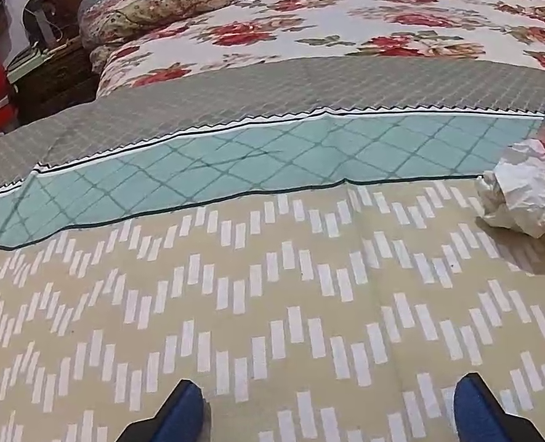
<question>How far into the scene is the spot at (29, 292), counting from the camera?</question>
<answer>6.6 in.</answer>
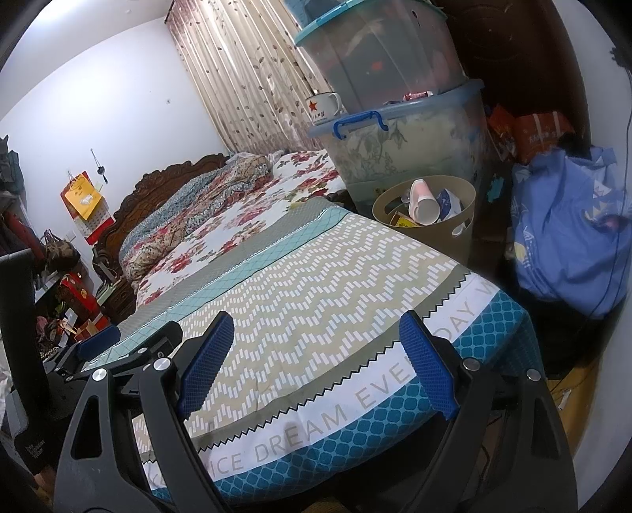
<question>How far into the scene is the spot at (308, 412), counting from the camera?</question>
<answer>7.4 in.</answer>
